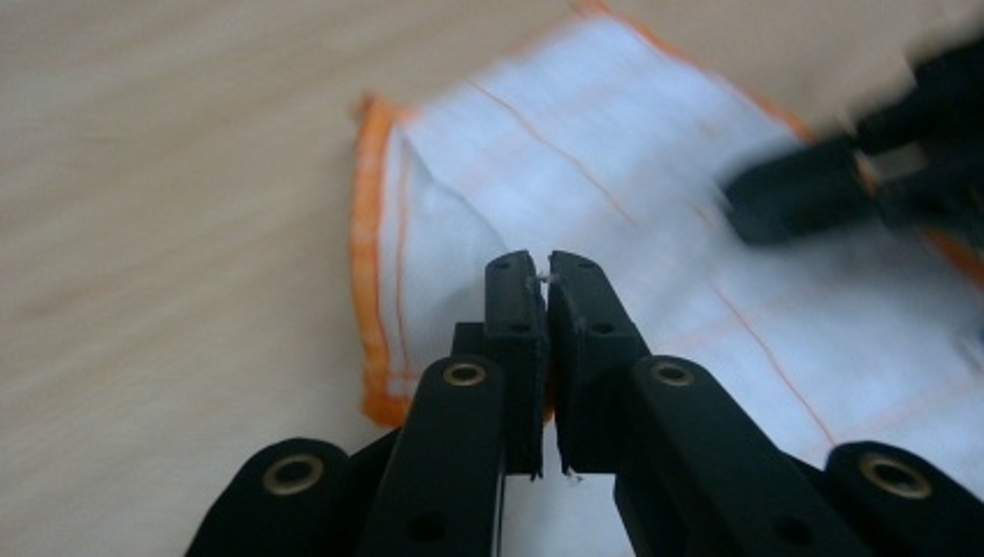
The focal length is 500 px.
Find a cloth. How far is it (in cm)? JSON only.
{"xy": [572, 156], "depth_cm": 20.1}
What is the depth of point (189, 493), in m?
0.131
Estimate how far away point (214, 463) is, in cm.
13.5
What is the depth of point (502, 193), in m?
0.188
